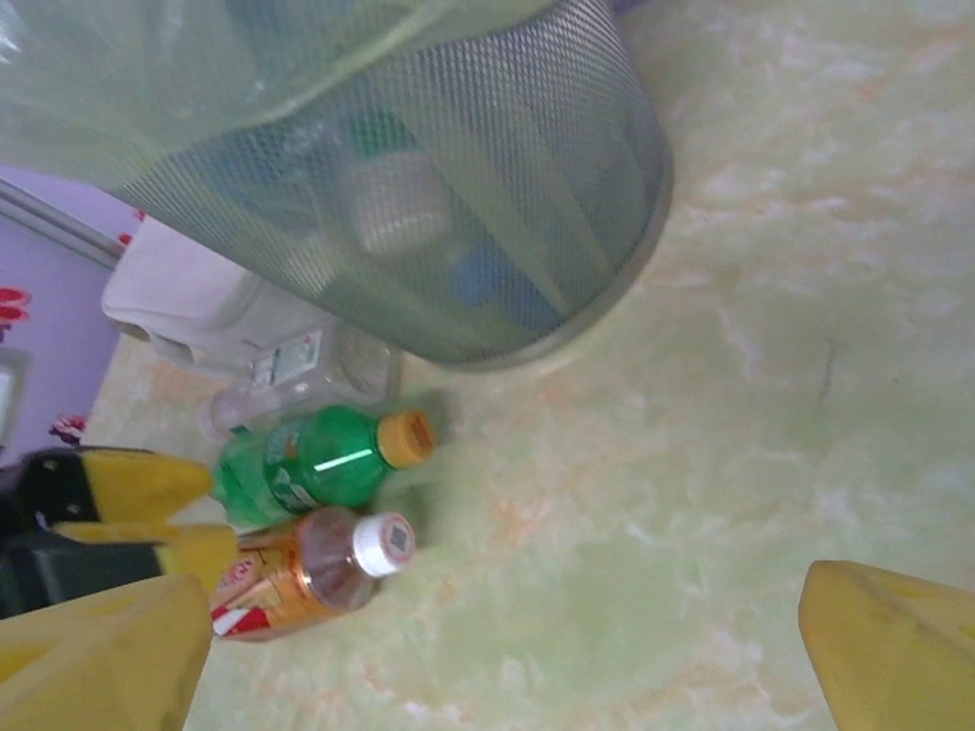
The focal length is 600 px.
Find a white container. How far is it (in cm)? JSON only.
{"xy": [204, 311], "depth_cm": 39.6}
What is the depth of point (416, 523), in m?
0.341
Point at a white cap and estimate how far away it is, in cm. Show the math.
Location: (384, 541)
Edge pixels: (354, 553), (413, 535)
Apparent size = sqrt((413 - 354)^2 + (553 - 535)^2) = 62 px
Real size ≈ 3.2 cm
Distance = focal length * real size / apparent size = 600 * 3.2 / 62 = 31.0 cm
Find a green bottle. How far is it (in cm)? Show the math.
Location: (326, 457)
Edge pixels: (312, 414), (331, 504)
Apparent size = sqrt((331 - 312)^2 + (504 - 414)^2) = 92 px
Real size ≈ 5.2 cm
Distance = focal length * real size / apparent size = 600 * 5.2 / 92 = 33.9 cm
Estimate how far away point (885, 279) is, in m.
0.250
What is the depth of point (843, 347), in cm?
24.9
